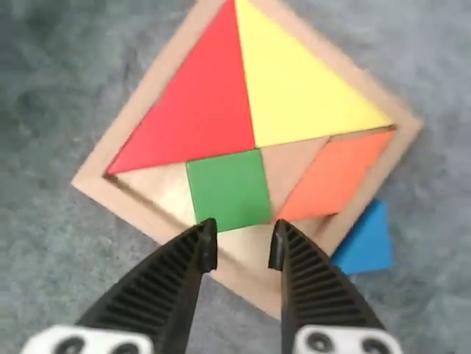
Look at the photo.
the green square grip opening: 4 centimetres
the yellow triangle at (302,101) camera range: 17 centimetres
